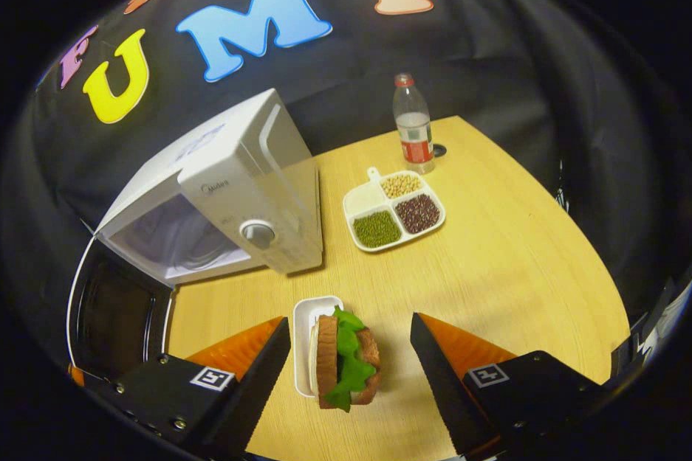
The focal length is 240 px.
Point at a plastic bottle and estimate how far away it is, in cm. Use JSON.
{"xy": [410, 108], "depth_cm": 33.9}
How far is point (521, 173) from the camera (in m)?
0.36
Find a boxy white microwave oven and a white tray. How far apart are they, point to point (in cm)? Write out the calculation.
Boxy white microwave oven: pixel (213, 213), depth ≈ 24.4 cm
White tray: pixel (367, 200), depth ≈ 42.4 cm
Difference in the image plane ≈ 19.3 cm
Depth difference = 42.4 - 24.4 = 18.0 cm
Straight-line distance = sqrt(difference in the image plane^2 + depth difference^2) = sqrt(19.3^2 + 18.0^2) = 26.4 cm
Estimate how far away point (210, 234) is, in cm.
43.5
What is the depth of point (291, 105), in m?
0.53
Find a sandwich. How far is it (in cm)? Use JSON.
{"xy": [344, 352], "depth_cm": 16.8}
